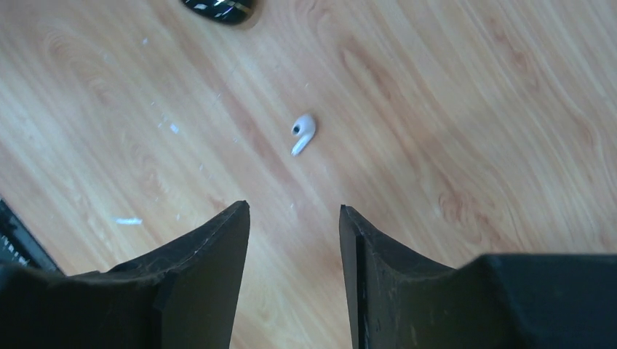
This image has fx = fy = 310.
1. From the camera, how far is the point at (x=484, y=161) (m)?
about 0.21 m
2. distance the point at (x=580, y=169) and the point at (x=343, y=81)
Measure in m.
about 0.17 m
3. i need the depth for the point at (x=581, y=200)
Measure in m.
about 0.21 m
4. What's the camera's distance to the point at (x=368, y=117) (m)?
about 0.22 m
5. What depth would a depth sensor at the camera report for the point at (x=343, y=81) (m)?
about 0.22 m
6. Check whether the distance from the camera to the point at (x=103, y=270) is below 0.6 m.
yes
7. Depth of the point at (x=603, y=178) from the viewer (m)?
about 0.20 m
